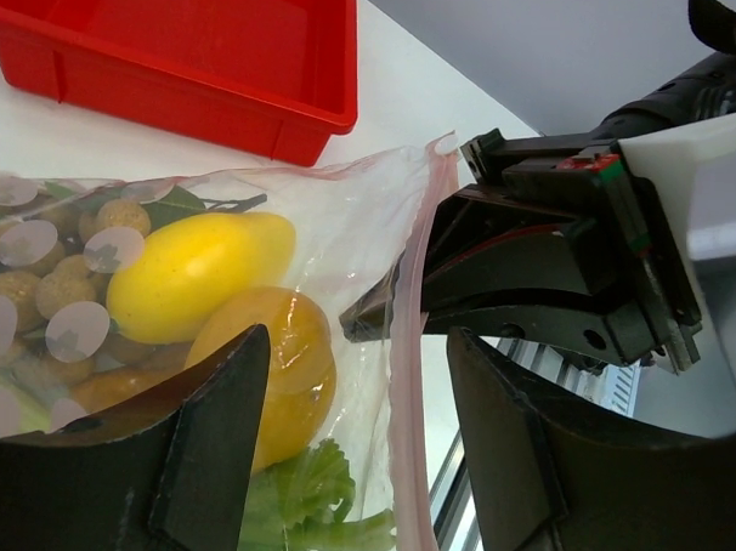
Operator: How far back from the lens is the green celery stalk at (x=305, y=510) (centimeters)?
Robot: 17.8 centimeters
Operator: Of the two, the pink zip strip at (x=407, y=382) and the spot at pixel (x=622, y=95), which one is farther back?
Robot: The spot at pixel (x=622, y=95)
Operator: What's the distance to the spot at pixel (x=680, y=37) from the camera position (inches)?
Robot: 23.6 inches
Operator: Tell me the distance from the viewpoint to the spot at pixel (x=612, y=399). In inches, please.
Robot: 18.3 inches
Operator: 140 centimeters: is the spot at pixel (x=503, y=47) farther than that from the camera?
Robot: No
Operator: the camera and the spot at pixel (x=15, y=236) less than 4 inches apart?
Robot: No
